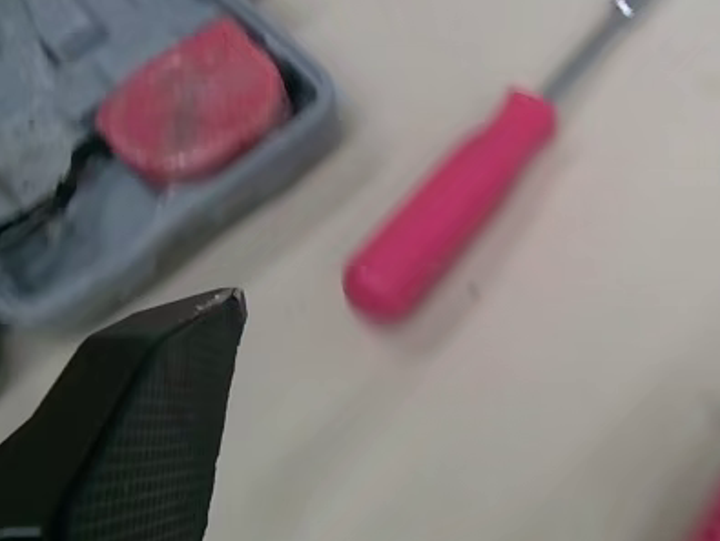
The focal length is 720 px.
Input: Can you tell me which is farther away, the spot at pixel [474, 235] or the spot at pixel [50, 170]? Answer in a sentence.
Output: That's the spot at pixel [50, 170].
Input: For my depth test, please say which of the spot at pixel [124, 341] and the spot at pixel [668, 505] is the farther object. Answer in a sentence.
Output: The spot at pixel [668, 505], it's more distant.
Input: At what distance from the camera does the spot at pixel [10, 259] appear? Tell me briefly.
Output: Around 0.222 metres.
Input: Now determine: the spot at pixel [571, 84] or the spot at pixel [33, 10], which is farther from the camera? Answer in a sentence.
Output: The spot at pixel [33, 10] is deeper.
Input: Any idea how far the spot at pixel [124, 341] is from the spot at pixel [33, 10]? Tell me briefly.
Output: Around 0.251 metres.
